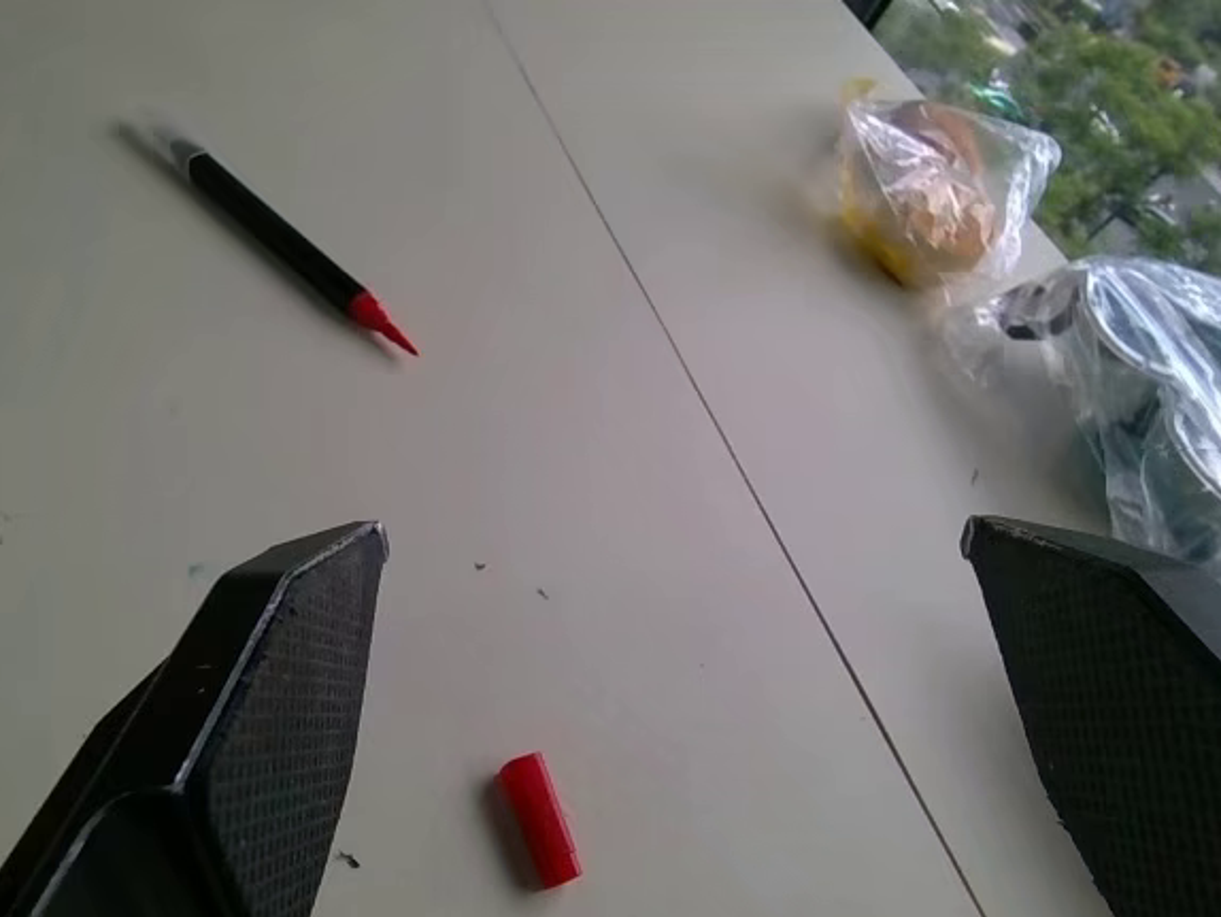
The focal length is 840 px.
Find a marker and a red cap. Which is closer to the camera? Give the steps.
Marker: at (201, 169), depth ≈ 29.2 cm
Red cap: at (526, 781), depth ≈ 20.6 cm
Compare the depths: 20.6 < 29.2
Closer: red cap
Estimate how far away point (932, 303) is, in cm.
45.7
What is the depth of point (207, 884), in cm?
6.1
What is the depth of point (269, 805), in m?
0.067
